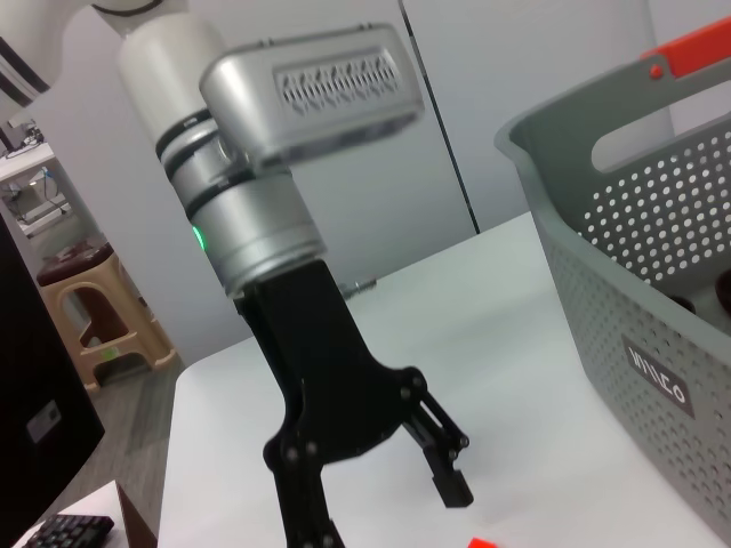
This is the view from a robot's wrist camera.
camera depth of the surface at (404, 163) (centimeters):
78.3
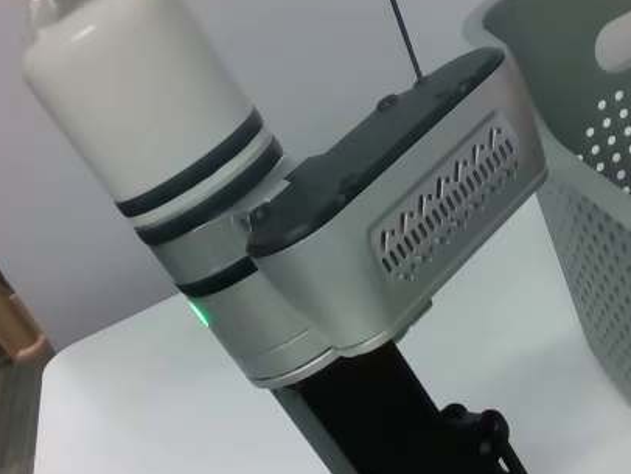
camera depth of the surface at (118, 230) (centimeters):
79.9
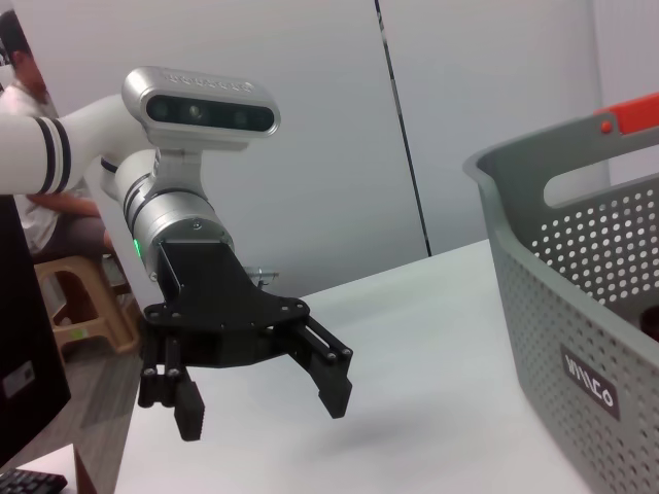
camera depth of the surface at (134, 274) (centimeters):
79.2
